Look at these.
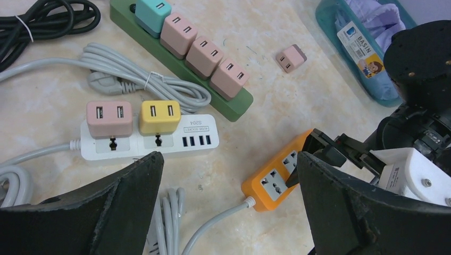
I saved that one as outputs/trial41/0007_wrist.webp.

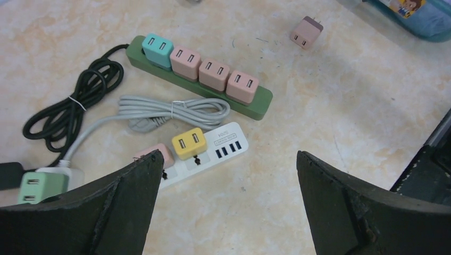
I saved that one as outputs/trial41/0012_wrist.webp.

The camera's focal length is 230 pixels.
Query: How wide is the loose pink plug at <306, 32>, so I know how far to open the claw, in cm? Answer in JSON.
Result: {"answer_cm": 4.3}
